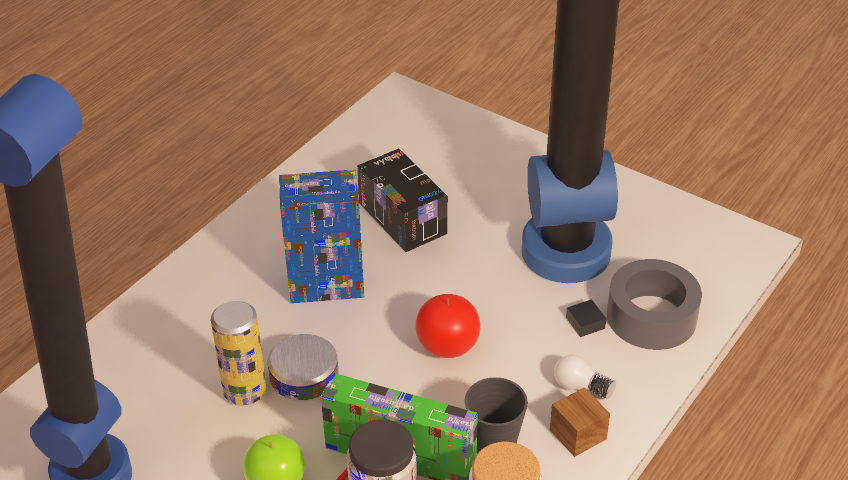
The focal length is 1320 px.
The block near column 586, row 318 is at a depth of 167 cm.
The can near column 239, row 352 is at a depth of 153 cm.
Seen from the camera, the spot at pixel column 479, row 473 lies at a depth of 139 cm.
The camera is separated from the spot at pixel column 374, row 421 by 143 cm.
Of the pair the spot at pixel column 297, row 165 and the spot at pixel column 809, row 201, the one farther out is the spot at pixel column 809, row 201.
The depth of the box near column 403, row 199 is 177 cm.
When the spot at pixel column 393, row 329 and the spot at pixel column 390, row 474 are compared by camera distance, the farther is the spot at pixel column 393, row 329.
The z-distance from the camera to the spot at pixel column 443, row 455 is 148 cm.
